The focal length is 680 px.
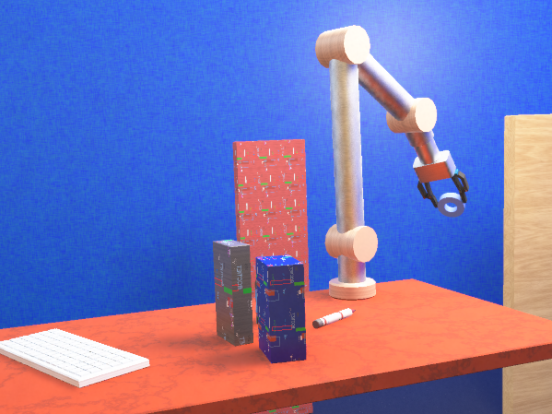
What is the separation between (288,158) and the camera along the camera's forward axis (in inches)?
117.54

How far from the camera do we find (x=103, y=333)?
51.88 inches

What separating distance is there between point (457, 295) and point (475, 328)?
0.27 m

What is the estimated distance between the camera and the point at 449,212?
1.81 metres

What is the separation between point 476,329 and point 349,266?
0.35 m

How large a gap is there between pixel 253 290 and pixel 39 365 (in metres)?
1.90

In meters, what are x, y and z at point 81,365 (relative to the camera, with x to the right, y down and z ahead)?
(-0.309, 0.252, 1.070)

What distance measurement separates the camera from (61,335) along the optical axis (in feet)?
4.10

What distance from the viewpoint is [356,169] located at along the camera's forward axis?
4.988 ft

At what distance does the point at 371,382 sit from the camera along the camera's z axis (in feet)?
3.45

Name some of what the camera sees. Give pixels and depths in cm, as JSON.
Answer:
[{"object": "marker", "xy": [332, 318], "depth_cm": 133.3}, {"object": "keyboard", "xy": [70, 357], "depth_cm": 111.8}, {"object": "box", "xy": [281, 308], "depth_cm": 110.3}]

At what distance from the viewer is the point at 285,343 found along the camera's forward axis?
1.11 meters

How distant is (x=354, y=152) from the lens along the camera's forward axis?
1.51 m

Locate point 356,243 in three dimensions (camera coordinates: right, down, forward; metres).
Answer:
(0.176, 0.081, 1.514)

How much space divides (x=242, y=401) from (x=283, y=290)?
0.20 metres
